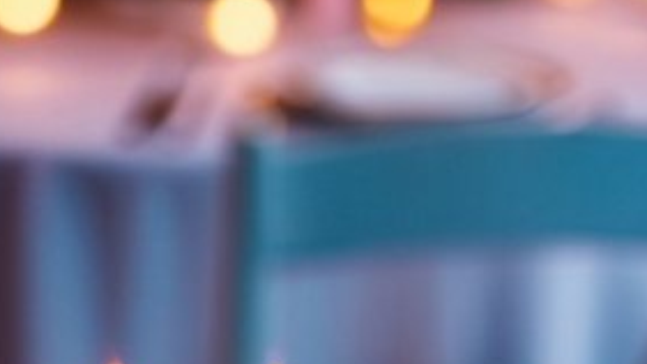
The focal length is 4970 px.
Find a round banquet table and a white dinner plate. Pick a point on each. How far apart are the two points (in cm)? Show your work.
Round banquet table: at (127, 254), depth ≈ 412.2 cm
White dinner plate: at (420, 88), depth ≈ 429.4 cm
Offset across the image ≈ 29.6 cm
Depth offset = 429.4 − 412.2 = 17.2 cm
Total distance = √(offset across the image² + depth offset²) = √(29.6² + 17.2²) = 34.2 cm
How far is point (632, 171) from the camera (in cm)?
366.6
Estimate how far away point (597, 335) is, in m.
4.413
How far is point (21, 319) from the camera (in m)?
4.155
